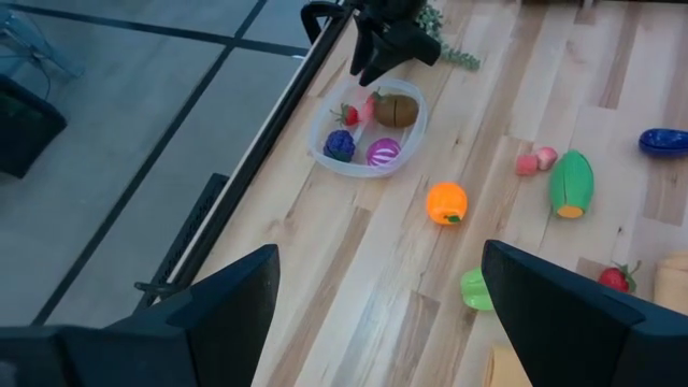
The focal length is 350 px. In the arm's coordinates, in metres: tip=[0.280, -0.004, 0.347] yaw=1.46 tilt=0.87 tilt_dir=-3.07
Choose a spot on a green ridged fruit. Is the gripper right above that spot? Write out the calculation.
Green ridged fruit: pixel (572, 182)
Where the gripper would land: (420, 352)
Offset right in the image: about 0.200 m
Offset up in the image: about 0.179 m
Image right, in the arm's axes = (cos(yaw), sin(yaw)) = (cos(1.46), sin(1.46)) = (0.111, 0.994)
Image up, in the arm's axes = (-sin(yaw), cos(yaw)) = (-0.994, 0.111)
Move = offset right * image right + offset up * image up = 0.200 * (0.111, 0.994) + 0.179 * (-0.994, 0.111) = (-0.156, 0.219) m
New position = tip + move = (0.280, -0.004) + (-0.156, 0.219) = (0.124, 0.215) m
Length of the move = sqrt((-0.156)^2 + 0.219^2) = 0.269 m
Lined up (within 0.02 m)? 0.269 >= 0.02, so no
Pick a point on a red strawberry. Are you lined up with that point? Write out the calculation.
Red strawberry: pixel (615, 277)
Where the gripper would land: (420, 352)
Offset right in the image: about 0.218 m
Offset up in the image: about 0.067 m
Image right, in the arm's axes = (cos(yaw), sin(yaw)) = (cos(1.46), sin(1.46)) = (0.111, 0.994)
Image up, in the arm's axes = (-sin(yaw), cos(yaw)) = (-0.994, 0.111)
Move = offset right * image right + offset up * image up = 0.218 * (0.111, 0.994) + 0.067 * (-0.994, 0.111) = (-0.042, 0.224) m
New position = tip + move = (0.280, -0.004) + (-0.042, 0.224) = (0.238, 0.220) m
Length of the move = sqrt((-0.042)^2 + 0.224^2) = 0.228 m
Lined up (within 0.02 m)? 0.228 >= 0.02, so no
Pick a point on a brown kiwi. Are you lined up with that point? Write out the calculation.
Brown kiwi: pixel (395, 105)
Where the gripper would land: (420, 352)
Offset right in the image: about -0.002 m
Offset up in the image: about 0.335 m
Image right, in the arm's axes = (cos(yaw), sin(yaw)) = (cos(1.46), sin(1.46)) = (0.111, 0.994)
Image up, in the arm's axes = (-sin(yaw), cos(yaw)) = (-0.994, 0.111)
Move = offset right * image right + offset up * image up = -0.002 * (0.111, 0.994) + 0.335 * (-0.994, 0.111) = (-0.333, 0.035) m
New position = tip + move = (0.280, -0.004) + (-0.333, 0.035) = (-0.053, 0.031) m
Length of the move = sqrt((-0.333)^2 + 0.035^2) = 0.335 m
Lined up (within 0.02 m)? 0.335 >= 0.02, so no
